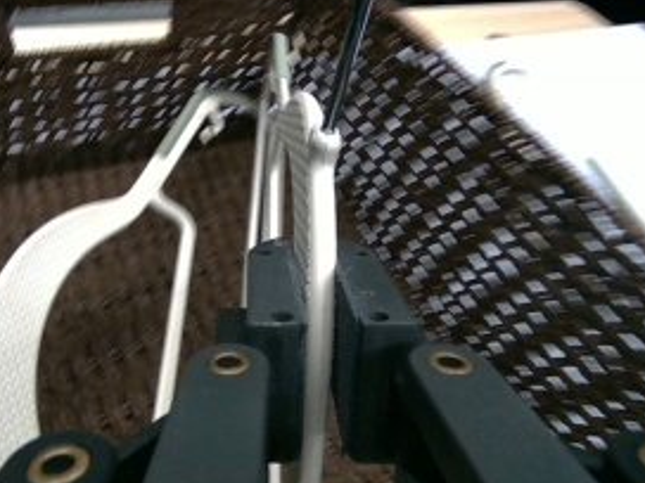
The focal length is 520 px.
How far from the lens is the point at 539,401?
0.245m

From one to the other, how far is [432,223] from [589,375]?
0.314ft

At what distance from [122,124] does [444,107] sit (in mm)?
178

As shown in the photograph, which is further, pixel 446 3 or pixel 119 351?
pixel 446 3

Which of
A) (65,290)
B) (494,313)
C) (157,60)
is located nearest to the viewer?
(65,290)

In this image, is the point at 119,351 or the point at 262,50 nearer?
the point at 119,351

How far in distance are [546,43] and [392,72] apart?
0.433m

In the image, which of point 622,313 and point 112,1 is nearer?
point 622,313

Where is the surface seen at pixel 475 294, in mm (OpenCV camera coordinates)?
(73, 26, 259)

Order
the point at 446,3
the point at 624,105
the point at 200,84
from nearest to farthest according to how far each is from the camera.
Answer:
the point at 200,84 < the point at 624,105 < the point at 446,3

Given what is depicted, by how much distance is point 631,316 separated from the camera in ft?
0.676

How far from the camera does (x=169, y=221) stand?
10.84 inches

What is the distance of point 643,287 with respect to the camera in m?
0.200

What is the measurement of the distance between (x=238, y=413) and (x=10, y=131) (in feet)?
0.837

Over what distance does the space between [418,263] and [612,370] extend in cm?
10.1

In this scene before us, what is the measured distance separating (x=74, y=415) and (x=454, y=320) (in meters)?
0.186

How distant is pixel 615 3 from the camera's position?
1.265 meters

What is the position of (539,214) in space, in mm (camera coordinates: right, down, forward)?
(89, -11, 225)

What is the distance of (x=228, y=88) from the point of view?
0.317 m

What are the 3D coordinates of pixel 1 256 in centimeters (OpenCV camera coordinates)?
(-15.4, 0.7, 23.1)

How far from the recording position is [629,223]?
0.657 feet

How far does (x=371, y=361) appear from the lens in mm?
79

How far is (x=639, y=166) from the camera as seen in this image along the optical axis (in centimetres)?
49.6
